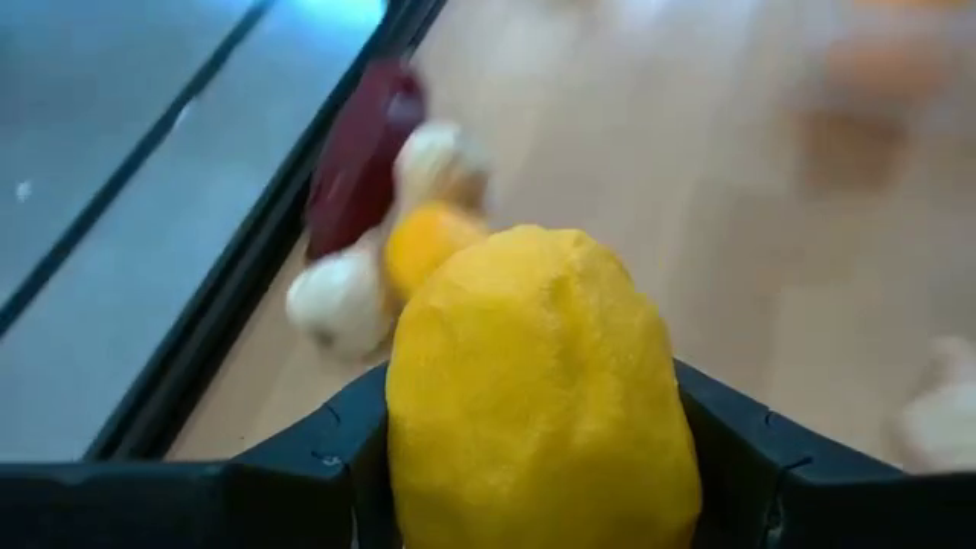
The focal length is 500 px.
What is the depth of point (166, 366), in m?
0.225
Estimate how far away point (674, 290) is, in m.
0.235
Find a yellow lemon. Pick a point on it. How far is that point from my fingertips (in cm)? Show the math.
Where the fingertips would meet: at (538, 365), depth ≈ 11.0 cm
Yellow lemon: at (534, 383), depth ≈ 6.6 cm
Ahead = object depth - fingertip depth = 6.6 - 11.0 = -4.4 cm
Right of the fingertips ≈ -0.5 cm
Down from the fingertips ≈ -0.5 cm
Total distance = √(ahead² + right² + down²) = √((-4.4)² + (-0.5)² + (-0.5)²) = 4.5 cm
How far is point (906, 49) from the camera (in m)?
0.231
